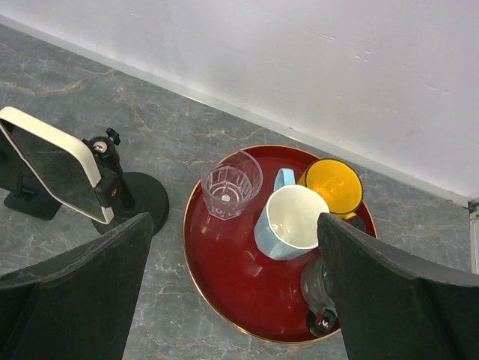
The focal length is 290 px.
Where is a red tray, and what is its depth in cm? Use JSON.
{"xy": [253, 290], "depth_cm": 41.5}
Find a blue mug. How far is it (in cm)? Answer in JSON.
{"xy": [285, 229], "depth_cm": 44.4}
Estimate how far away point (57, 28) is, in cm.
56.2
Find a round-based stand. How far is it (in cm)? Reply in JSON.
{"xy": [148, 193], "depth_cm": 44.1}
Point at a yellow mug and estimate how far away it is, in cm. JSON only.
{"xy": [328, 176], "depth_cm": 44.7}
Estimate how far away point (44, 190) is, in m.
0.426
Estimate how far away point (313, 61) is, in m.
0.447
